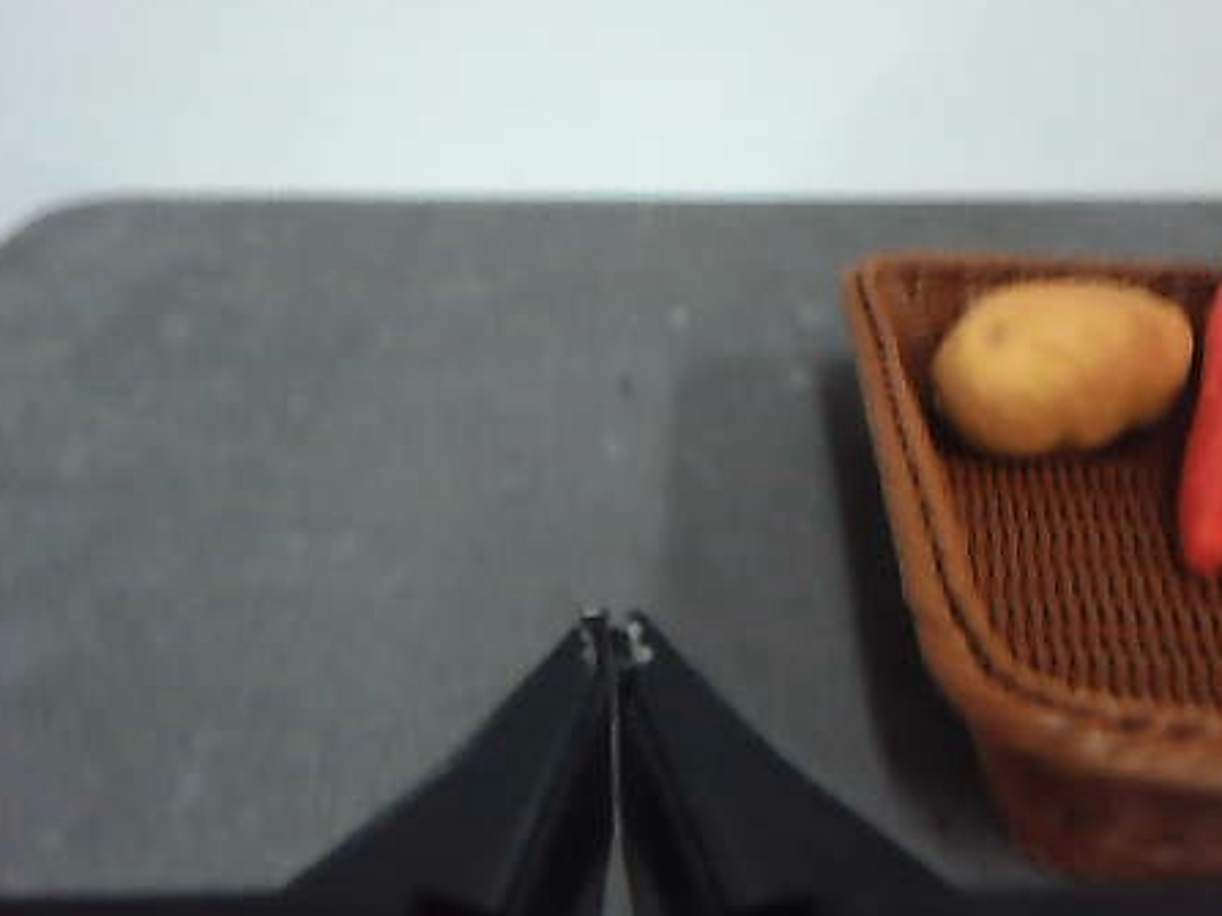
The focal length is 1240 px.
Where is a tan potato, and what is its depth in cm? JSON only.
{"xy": [1051, 362], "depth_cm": 41.2}
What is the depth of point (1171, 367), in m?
0.424
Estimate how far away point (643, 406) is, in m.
0.487
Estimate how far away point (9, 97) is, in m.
0.705
